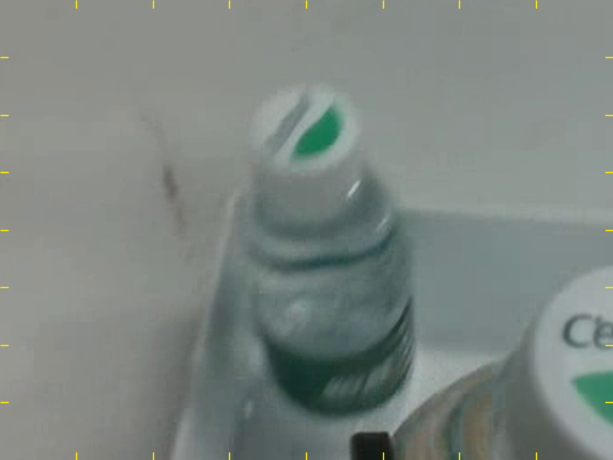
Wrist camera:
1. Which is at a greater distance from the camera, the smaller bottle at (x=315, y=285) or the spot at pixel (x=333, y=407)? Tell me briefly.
I think the spot at pixel (x=333, y=407).
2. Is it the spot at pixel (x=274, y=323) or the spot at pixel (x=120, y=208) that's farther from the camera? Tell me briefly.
That's the spot at pixel (x=120, y=208).
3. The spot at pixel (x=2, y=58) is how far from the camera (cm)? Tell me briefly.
It's about 56.7 centimeters away.
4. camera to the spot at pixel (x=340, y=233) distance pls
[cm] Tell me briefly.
Looks like 32.4 centimeters.
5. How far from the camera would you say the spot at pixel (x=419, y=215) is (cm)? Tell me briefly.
Estimated at 41.0 centimeters.
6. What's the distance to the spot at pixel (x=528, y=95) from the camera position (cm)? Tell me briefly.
I'd say 51.9 centimeters.
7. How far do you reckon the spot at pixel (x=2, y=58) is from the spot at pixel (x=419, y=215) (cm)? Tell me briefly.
Looks like 26.5 centimeters.
